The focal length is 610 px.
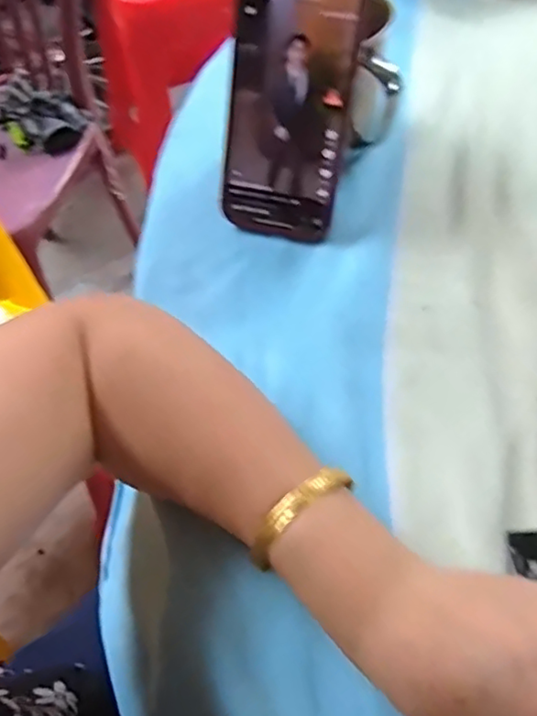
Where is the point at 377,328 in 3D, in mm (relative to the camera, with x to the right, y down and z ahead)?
(65, -17, 361)

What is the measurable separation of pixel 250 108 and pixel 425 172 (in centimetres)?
13.7

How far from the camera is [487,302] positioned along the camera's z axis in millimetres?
374

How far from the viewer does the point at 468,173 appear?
44.1 cm

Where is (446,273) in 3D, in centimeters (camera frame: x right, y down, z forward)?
(11.5, -5.4, 38.9)

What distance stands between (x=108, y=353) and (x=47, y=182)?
3.001ft

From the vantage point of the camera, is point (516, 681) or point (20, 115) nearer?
point (516, 681)

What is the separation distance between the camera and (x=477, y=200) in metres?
0.426

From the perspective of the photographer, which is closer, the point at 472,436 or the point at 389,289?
the point at 472,436

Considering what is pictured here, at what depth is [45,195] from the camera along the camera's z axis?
107.3cm

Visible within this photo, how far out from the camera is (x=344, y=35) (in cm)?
35.9

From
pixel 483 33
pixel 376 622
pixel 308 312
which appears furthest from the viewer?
pixel 483 33

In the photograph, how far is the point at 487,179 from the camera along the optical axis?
438 millimetres

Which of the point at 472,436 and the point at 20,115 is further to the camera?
the point at 20,115

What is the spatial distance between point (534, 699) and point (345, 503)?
9.6 centimetres

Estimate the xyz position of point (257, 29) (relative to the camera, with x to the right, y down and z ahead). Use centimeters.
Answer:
(-0.6, -19.5, 37.4)

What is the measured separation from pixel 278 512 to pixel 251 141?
251mm

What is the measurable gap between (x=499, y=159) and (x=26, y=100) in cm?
96.1

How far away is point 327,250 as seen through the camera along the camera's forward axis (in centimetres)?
40.0

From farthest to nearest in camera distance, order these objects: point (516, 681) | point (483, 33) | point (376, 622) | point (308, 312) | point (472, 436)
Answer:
point (483, 33)
point (308, 312)
point (472, 436)
point (376, 622)
point (516, 681)

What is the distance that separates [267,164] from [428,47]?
244 mm

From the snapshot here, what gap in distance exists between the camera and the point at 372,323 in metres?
0.363

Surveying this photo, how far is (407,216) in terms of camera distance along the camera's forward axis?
41.8cm
